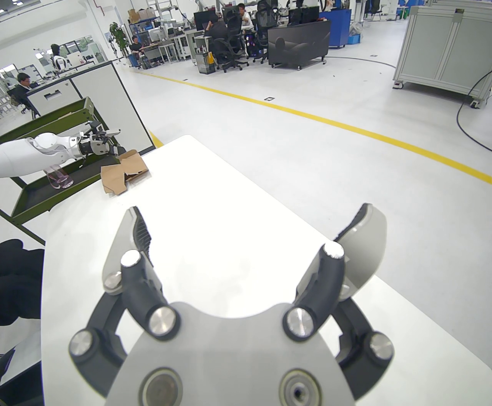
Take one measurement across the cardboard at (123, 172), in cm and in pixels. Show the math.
Physical span ~ 15.2 cm
Edge pixels: (103, 185), (143, 161)
Span in the image = sqrt((143 - 103)**2 + (185 - 161)**2) = 47 px
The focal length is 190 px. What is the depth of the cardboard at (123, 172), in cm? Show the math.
Distance = focal length * physical span / span in the image = 190 * 15.2 / 47 = 61.4 cm
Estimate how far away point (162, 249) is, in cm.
43.8
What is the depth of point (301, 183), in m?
1.35
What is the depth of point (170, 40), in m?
3.77
